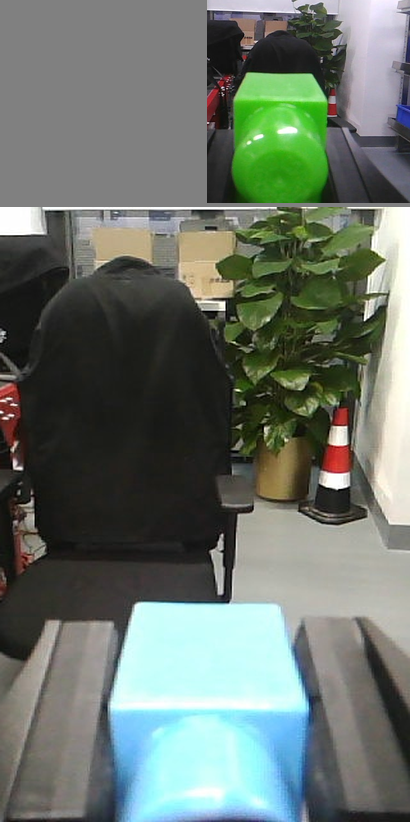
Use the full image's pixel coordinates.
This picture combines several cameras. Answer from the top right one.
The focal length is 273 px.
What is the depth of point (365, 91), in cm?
287.2
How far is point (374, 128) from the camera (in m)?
2.876
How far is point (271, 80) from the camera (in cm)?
10.6
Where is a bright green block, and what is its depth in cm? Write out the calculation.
Location: (280, 114)
Edge pixels: (234, 142), (326, 142)
Size in the image = 326 - 234 = 92 px
Real size ~ 2.9 cm
Distance from the camera = focal length * real size / size in the image = 273 * 2.9 / 92 = 8.6 cm
